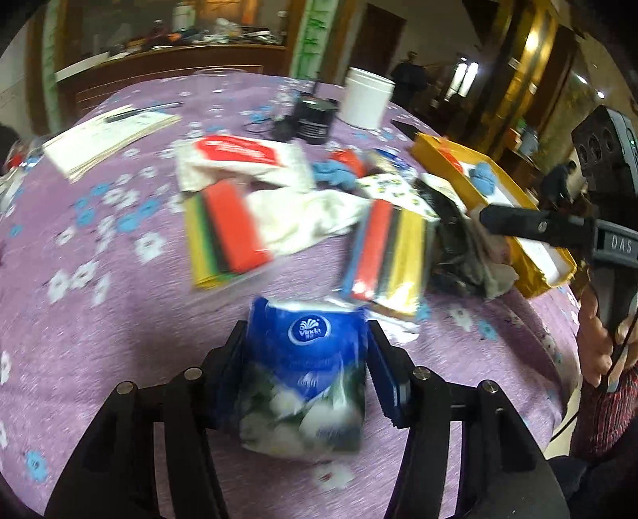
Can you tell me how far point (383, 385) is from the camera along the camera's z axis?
0.08 metres

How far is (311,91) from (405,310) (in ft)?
0.93

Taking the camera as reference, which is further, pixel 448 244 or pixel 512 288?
pixel 512 288

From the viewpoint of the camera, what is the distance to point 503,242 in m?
0.17

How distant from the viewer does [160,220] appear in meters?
0.17

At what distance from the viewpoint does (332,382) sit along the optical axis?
0.09 meters

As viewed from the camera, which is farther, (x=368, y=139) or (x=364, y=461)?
(x=368, y=139)

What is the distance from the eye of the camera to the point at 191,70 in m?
0.76

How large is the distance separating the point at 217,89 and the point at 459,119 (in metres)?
2.23

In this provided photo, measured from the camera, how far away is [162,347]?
11.3 centimetres

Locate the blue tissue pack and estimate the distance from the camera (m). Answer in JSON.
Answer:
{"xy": [305, 375], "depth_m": 0.091}

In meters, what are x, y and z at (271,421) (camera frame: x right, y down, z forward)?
(-0.014, 0.065, 0.084)

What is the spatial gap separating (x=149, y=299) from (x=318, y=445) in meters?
0.12

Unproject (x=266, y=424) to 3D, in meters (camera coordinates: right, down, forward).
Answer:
(-0.016, 0.066, 0.084)

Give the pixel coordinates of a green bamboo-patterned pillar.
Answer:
(309, 40)

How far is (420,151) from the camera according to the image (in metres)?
0.34

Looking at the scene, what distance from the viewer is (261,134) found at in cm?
28.7

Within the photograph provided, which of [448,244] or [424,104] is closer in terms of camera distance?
[448,244]

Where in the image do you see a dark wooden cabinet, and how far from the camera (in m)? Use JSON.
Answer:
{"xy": [176, 68], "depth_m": 0.717}

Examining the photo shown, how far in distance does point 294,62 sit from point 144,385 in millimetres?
1470
